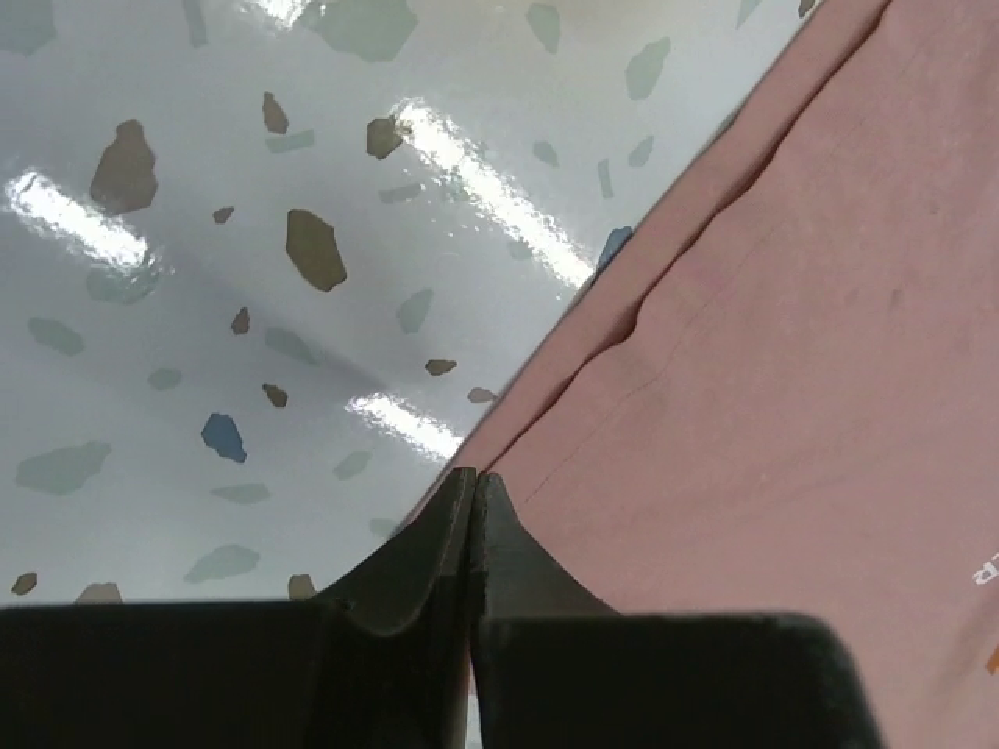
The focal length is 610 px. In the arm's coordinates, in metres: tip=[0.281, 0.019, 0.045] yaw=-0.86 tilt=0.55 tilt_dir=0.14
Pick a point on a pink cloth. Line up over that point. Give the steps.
Pink cloth: pixel (778, 445)
Where the gripper would land: (440, 415)
Gap right in the picture ≈ 0.132 m
Gap up in the picture ≈ -0.032 m
Picture right, in the arm's axes = (cos(yaw), sin(yaw)) = (cos(-0.86), sin(-0.86)) = (0.652, -0.758)
Picture up, in the arm's axes = (-sin(yaw), cos(yaw)) = (0.758, 0.652)
Move = gap right × picture right + gap up × picture up = 0.132 × (0.652, -0.758) + (-0.032) × (0.758, 0.652) = (0.062, -0.121) m
New position = tip + move = (0.281, 0.019) + (0.062, -0.121) = (0.343, -0.102) m
Distance to move = √(0.062² + (-0.121)²) = 0.136 m
Lined up to begin with (within 0.02 m)? 0.136 ≥ 0.02, so no
